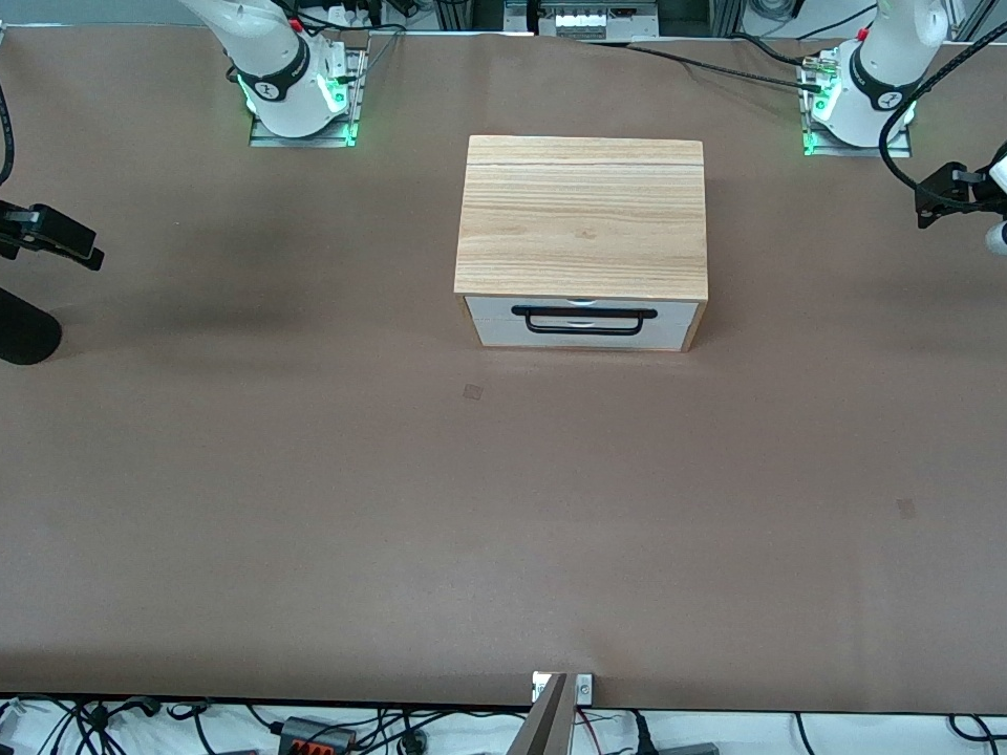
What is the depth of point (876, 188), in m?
1.233
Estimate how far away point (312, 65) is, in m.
1.203
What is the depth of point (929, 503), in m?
1.050
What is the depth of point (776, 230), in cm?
120.6
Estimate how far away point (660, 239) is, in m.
0.955
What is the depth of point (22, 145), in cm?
126.4
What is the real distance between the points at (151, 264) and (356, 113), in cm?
45.3
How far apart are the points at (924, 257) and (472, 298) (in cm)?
78.8
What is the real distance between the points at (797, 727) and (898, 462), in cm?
42.1
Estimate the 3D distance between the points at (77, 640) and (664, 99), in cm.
130.0
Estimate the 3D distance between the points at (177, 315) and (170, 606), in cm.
47.5
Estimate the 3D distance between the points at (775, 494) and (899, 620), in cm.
24.5
